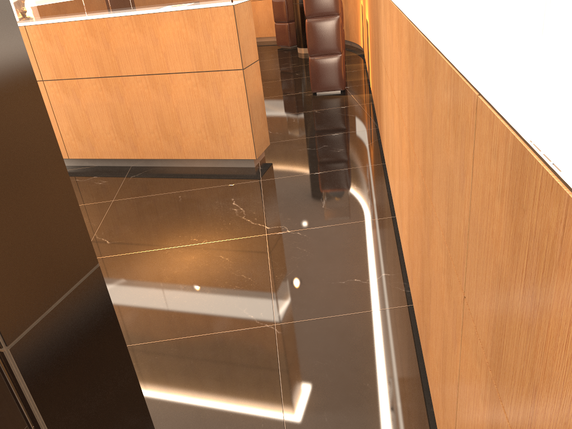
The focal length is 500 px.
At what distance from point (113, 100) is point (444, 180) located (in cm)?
409

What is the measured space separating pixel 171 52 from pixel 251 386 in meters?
3.17

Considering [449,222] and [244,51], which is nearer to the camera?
[449,222]

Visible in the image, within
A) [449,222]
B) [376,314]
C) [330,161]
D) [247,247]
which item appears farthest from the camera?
[330,161]

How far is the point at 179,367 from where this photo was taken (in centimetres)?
246

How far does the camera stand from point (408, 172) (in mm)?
2426

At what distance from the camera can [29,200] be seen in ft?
4.34

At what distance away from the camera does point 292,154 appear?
16.2 feet

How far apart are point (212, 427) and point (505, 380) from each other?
152 cm

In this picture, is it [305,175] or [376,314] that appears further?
[305,175]

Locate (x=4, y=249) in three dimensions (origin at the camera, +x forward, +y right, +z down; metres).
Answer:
(1.25, -0.71, 0.09)

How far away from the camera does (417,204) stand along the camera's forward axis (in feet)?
6.99

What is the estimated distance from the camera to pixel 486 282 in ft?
3.36

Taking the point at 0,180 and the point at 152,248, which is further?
the point at 152,248

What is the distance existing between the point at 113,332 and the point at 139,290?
1468 mm

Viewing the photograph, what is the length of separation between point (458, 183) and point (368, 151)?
3.59 m

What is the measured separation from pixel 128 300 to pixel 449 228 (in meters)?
2.21

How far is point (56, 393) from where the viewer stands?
4.73ft

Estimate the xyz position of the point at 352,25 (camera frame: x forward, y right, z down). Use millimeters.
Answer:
(9770, 1306, -3729)

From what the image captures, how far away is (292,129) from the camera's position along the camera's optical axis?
5652mm

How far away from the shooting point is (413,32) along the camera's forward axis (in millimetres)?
1989

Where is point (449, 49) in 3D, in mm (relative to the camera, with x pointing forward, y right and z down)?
(1310, 432, -437)

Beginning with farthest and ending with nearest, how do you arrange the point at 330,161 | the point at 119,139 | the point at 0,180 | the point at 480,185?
1. the point at 119,139
2. the point at 330,161
3. the point at 0,180
4. the point at 480,185
